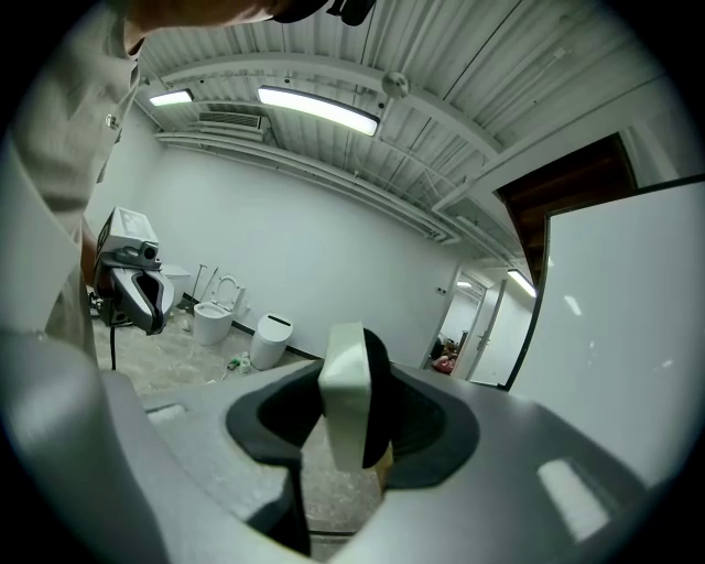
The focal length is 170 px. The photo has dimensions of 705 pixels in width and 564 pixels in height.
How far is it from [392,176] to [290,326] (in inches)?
97.04

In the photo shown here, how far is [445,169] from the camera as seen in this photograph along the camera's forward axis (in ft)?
5.054

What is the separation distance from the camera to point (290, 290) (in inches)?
90.73

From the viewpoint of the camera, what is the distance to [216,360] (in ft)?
4.403

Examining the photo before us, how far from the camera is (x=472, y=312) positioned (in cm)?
423.7

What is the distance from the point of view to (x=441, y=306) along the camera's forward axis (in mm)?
2634

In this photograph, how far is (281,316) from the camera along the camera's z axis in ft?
6.957

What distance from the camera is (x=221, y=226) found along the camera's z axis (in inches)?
84.30

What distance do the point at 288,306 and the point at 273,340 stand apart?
79.9 cm

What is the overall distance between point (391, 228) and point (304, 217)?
1349 mm

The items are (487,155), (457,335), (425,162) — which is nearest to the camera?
(487,155)

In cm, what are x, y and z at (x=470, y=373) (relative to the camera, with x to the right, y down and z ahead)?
(176.7, 138.5, 200.2)

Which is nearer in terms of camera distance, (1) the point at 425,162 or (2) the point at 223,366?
(2) the point at 223,366

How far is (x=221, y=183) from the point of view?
83.40 inches

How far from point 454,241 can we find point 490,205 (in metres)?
0.907

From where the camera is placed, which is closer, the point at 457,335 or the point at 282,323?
the point at 282,323

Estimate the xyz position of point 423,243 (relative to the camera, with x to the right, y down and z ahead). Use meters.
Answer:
(1.159, -0.636, 2.593)
